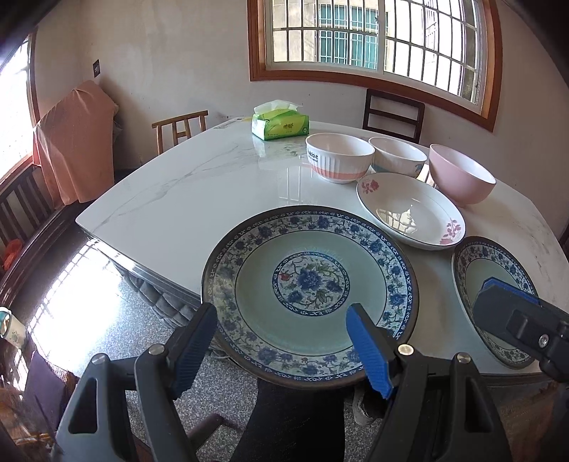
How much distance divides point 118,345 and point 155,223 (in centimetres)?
91.1

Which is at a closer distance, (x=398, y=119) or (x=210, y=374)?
(x=210, y=374)

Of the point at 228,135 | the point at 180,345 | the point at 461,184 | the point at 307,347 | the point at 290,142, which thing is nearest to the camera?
the point at 180,345

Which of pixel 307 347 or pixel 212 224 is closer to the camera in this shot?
pixel 307 347

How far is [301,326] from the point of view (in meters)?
0.167

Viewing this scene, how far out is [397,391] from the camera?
52mm

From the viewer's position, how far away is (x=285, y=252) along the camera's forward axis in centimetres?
22.1

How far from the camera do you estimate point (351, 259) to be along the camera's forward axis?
21.2 centimetres

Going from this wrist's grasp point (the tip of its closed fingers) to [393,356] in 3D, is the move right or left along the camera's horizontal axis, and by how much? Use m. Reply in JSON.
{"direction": "right", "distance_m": 0.043}

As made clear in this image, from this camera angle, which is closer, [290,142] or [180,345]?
[180,345]

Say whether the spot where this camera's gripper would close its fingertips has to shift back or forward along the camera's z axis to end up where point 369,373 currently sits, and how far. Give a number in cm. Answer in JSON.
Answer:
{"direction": "back", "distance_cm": 5.7}

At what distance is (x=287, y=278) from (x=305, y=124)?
18.01 inches

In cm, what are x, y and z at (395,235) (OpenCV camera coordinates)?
(12.4, -1.0, 21.4)

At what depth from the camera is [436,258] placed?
0.710 ft

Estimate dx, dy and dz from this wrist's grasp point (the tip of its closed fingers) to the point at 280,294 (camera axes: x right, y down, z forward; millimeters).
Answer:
(0, 8, 58)

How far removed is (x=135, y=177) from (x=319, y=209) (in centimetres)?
41.6

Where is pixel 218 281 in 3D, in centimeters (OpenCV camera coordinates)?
(-5.5, 3.2, 18.5)

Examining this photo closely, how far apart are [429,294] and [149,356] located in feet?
0.772

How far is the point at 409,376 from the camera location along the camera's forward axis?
55 millimetres

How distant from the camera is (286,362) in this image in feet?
0.452

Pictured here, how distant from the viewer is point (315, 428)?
0.632 feet

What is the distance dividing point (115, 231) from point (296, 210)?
0.274 metres

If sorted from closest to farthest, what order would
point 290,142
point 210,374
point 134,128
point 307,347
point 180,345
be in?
point 180,345 → point 307,347 → point 290,142 → point 210,374 → point 134,128

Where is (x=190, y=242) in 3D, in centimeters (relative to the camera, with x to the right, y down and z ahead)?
(-10.8, -0.3, 24.6)

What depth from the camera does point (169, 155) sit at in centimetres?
47.2

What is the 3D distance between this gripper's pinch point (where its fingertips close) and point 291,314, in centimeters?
5.0

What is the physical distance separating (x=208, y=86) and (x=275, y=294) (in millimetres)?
1489
